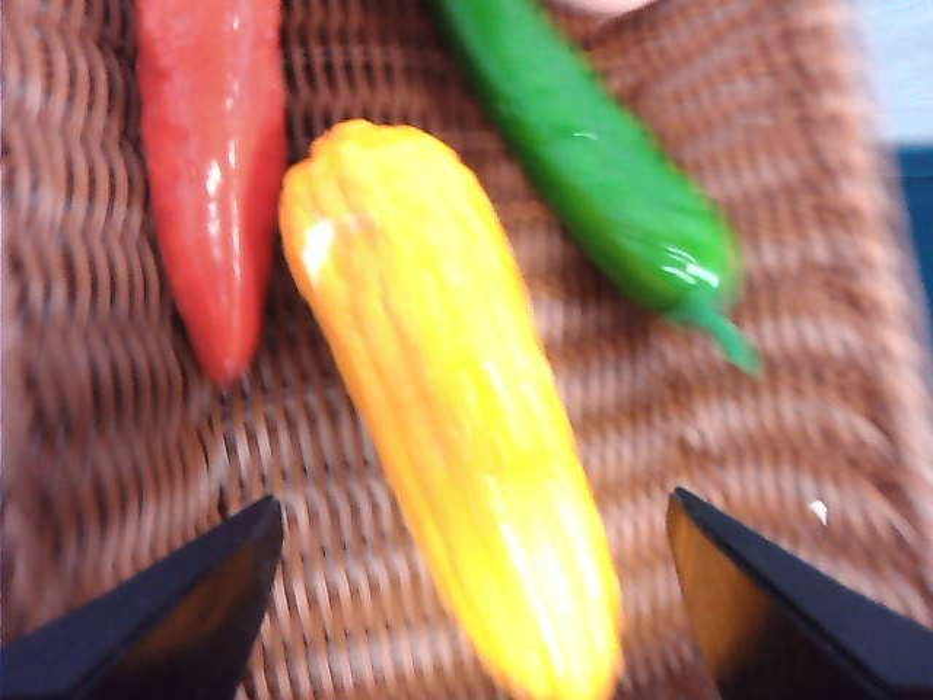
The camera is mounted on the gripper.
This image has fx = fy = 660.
(1) How far left or right should I steer the arm to line up with the corn at (454, 439)? Reply in plain English.
Solution: To line the gripper up with the corn at (454, 439), it needs to move 0.6 cm to the left.
(2) If the hand keeps moving straight where it points, how far until the fingertips are level with the corn at (454, 439)? Reply in plain English.
Solution: Along the gripper's pointing direction, the corn at (454, 439) lies ahead of the fingertips by 1.9 cm.
